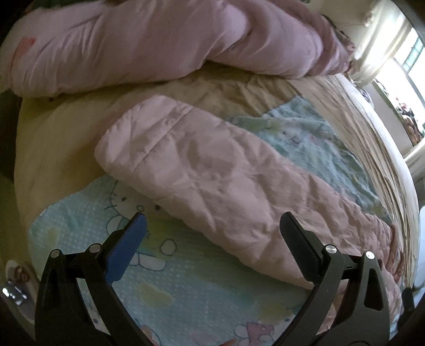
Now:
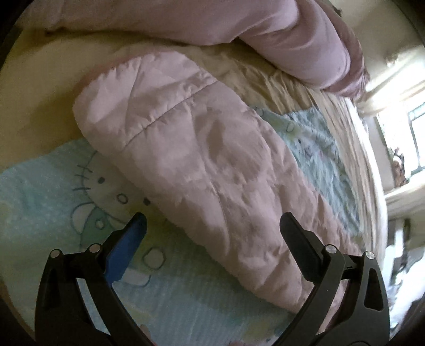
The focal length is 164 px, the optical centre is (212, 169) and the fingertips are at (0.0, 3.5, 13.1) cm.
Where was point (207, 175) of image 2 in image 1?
[189, 179]
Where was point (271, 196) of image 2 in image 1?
[251, 184]
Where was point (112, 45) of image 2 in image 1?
[108, 100]
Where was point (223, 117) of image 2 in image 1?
[197, 136]
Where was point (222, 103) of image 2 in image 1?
[196, 125]
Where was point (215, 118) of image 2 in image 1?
[191, 138]
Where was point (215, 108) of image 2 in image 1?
[191, 131]
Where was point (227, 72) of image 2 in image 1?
[205, 94]
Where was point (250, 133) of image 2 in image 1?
[221, 141]
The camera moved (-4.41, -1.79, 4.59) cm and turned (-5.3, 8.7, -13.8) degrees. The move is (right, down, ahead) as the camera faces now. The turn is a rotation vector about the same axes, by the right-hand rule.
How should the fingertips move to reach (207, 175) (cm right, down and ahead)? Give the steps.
Match in image 1: (189, 179)
Lens distortion: small
With the camera's turn undone = (189, 179) rotated by (5.3, -8.7, 13.8) degrees = (163, 155)
Parallax in x = 163 - 207 = -44 px
Pixels from centre = 163 - 212 = -49 px
Depth = (focal length * move right - pixels from centre * move ahead) / parallax = (164 * (-4.41) - (-49) * 4.59) / (-44) = (-723.24 - (-224.91)) / (-44) = -498.33 / (-44) = 11.3 cm
Right of the camera = (x - centre x) * depth / focal length = (207 - 212) * 11.3 / 164 = -0.3 cm
Down from the camera = (y - centre y) * depth / focal length = (175 - 169) * 11.3 / 164 = 0.4 cm
Offset = (right, down, depth) - fingertips = (-0.3, 0.4, 11.3) - (0.0, 3.5, 13.1) = (-0.3, -3.1, -1.8) cm
Would closing now pinch that exact spot? no
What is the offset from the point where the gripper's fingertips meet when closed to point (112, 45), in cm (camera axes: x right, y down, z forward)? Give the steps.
Match in image 1: (108, 100)
Lens distortion: too large to triangulate
Estimated depth ≈ 14.8 cm
Right of the camera ≈ -14.2 cm
Down from the camera ≈ -17.6 cm
Offset = (right, down, depth) - fingertips = (-14.2, -17.6, 14.8) - (0.0, 3.5, 13.1) = (-14.2, -21.1, 1.7) cm
Would closing now pinch that exact spot? no
